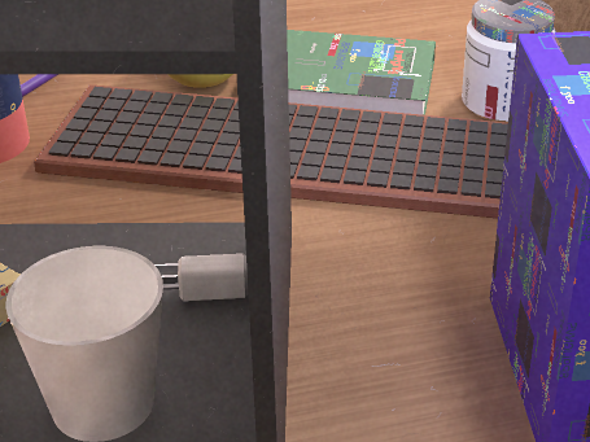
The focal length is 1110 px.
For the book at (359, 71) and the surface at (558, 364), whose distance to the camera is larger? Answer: The book at (359, 71)
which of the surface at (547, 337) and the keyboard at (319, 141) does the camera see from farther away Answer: The keyboard at (319, 141)
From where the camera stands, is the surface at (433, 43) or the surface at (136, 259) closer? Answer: The surface at (136, 259)
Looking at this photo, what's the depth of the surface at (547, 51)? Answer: 65.1cm
